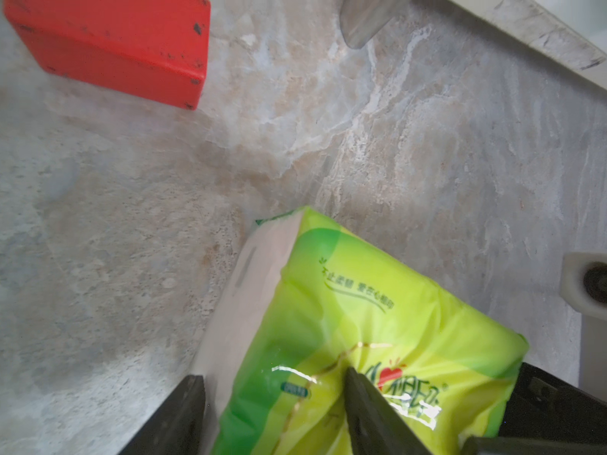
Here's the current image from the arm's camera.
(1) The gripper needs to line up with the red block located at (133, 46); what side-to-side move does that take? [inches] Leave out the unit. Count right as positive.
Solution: -1.8
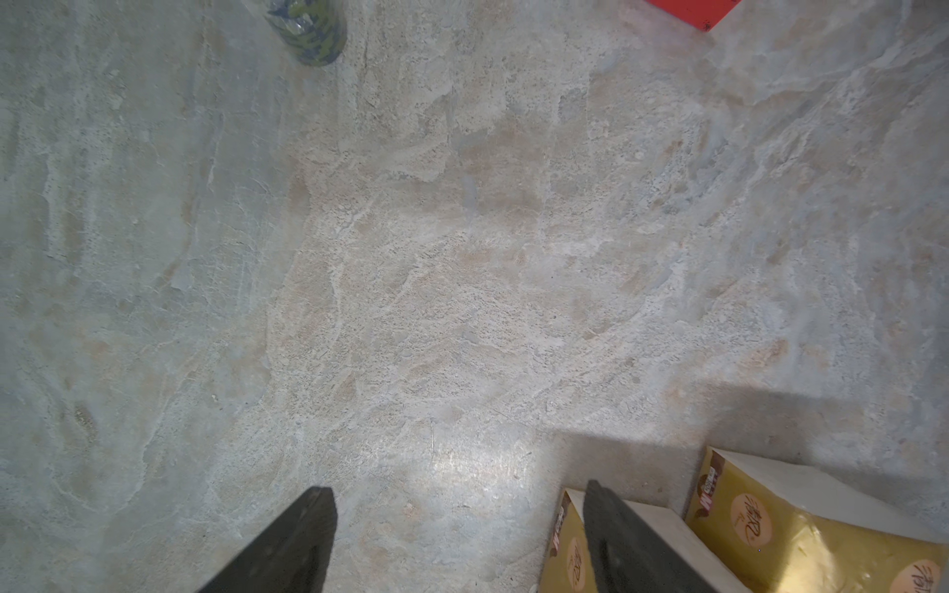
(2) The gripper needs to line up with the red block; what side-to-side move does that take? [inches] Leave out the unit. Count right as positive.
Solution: +5.6
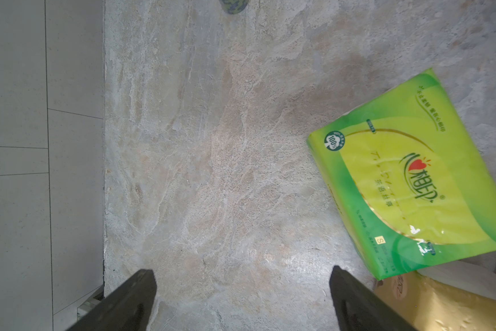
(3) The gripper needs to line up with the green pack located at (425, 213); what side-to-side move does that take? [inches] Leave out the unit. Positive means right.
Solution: +5.3
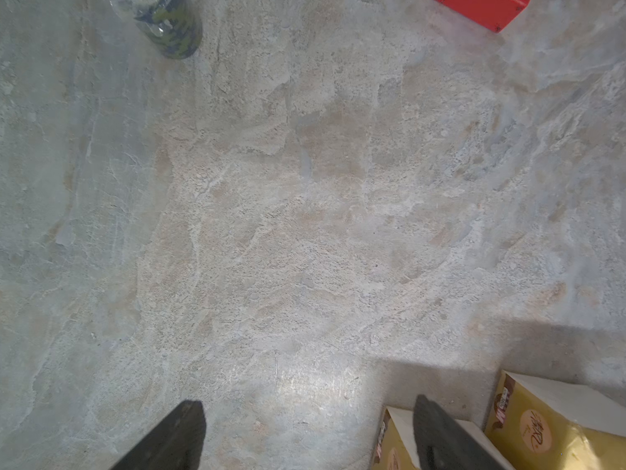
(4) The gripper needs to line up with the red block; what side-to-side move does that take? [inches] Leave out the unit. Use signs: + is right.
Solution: +4.9
